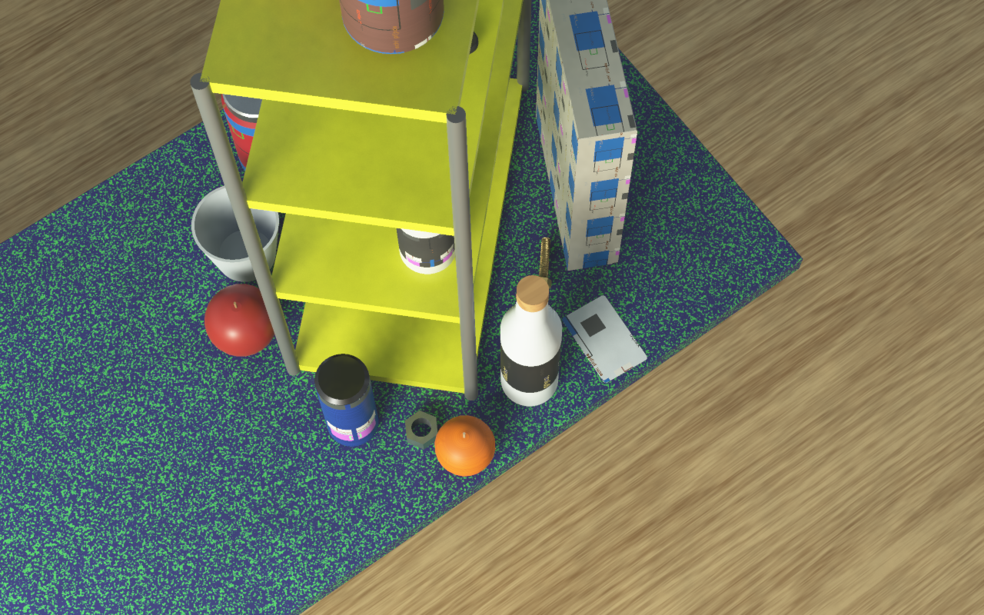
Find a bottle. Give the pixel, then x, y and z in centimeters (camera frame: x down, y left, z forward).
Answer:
(530, 345), at (3.6, -3.7, 158.5)

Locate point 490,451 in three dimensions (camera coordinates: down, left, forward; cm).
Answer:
(14.4, 0.2, 166.2)

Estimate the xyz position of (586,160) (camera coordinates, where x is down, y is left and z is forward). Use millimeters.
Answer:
(-138, -88, 1558)

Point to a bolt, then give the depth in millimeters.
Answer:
(545, 260), 1777 millimeters

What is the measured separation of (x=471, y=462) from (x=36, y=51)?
4.647ft

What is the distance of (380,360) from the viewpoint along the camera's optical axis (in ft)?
5.679

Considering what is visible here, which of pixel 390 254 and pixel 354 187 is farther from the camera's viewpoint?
pixel 390 254

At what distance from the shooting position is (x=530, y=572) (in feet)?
7.789

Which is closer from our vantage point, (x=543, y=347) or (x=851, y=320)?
(x=543, y=347)

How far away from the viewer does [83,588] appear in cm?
165.3

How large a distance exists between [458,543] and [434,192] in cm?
109.9

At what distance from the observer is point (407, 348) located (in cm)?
173.6

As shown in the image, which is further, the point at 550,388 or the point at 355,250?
the point at 550,388

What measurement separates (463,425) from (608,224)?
0.253 meters

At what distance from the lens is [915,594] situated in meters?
2.357

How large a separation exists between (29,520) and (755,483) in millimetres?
1132

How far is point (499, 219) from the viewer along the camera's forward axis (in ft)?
5.888

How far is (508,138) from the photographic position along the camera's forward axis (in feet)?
6.016

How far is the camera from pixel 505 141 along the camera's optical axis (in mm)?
1833
